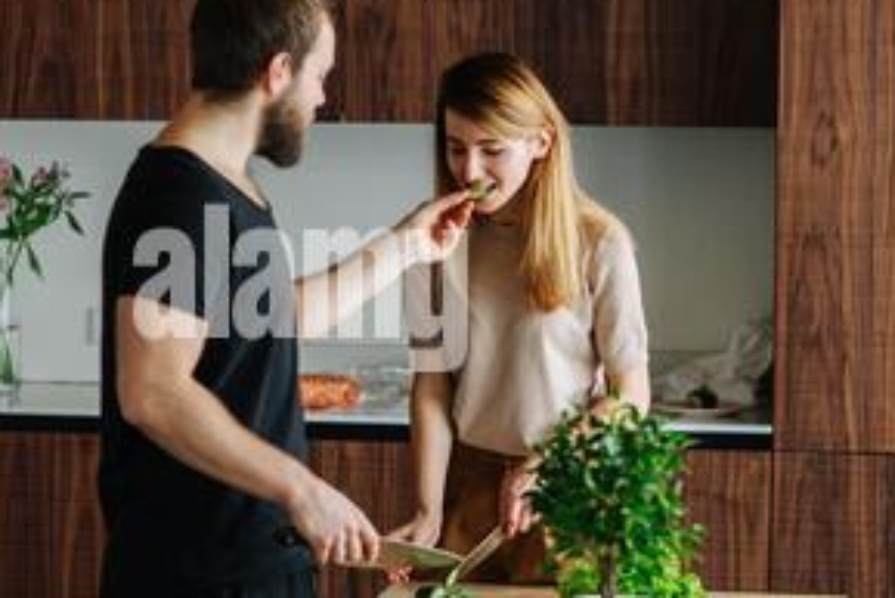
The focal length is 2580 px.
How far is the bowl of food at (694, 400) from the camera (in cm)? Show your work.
Edges: (654, 408), (748, 408)
Physical span ≈ 18.1 cm
Span in the image = 748 - 654 = 94 px
Depth = focal length × physical span / span in the image = 2580 × 18.1 / 94 = 496.8 cm
